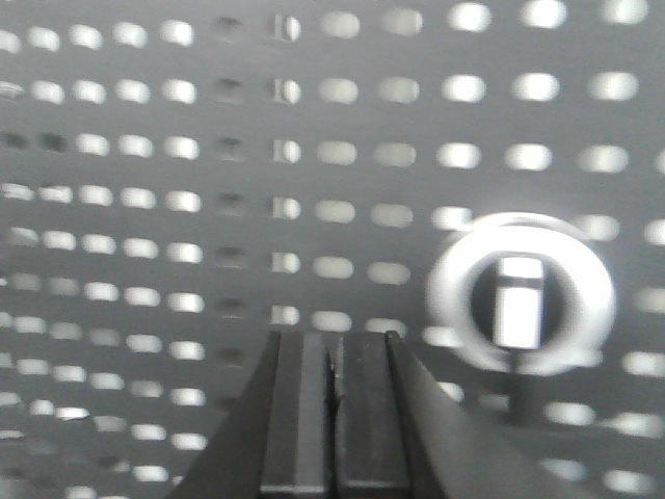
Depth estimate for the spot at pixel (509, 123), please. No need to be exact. Looks like 5 in.
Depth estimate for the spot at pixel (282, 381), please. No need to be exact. Looks like 4 in.
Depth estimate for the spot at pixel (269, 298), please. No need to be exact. Looks like 6 in.
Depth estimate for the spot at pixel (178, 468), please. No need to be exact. Looks like 7 in.
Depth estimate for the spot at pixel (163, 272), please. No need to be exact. Looks like 7 in.
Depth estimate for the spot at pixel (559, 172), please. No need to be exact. Looks like 5 in.
